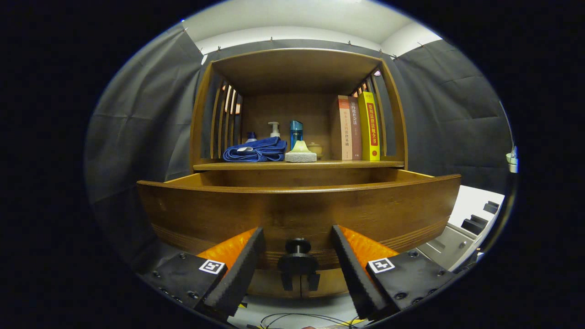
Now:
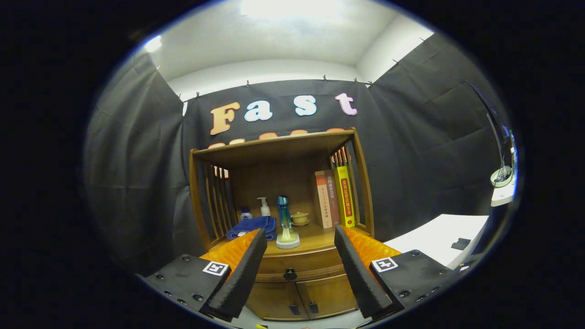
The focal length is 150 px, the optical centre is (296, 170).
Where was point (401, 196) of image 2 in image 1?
[416, 163]
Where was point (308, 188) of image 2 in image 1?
[327, 120]
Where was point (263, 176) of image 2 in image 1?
[279, 105]
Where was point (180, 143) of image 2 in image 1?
[195, 85]
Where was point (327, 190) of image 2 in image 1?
[350, 116]
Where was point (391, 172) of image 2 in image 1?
[410, 136]
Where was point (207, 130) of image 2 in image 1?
hidden
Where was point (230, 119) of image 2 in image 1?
hidden
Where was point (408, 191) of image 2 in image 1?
[424, 160]
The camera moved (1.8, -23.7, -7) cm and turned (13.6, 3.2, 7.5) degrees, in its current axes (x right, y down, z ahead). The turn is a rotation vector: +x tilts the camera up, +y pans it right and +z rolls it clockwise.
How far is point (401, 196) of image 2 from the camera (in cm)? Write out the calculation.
Same point in image 1: (416, 163)
Lens distortion: too large to triangulate
Estimated depth ≈ 118.4 cm
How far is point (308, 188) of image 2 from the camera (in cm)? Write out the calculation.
Same point in image 1: (327, 120)
Lens distortion: too large to triangulate
Estimated depth ≈ 85.4 cm
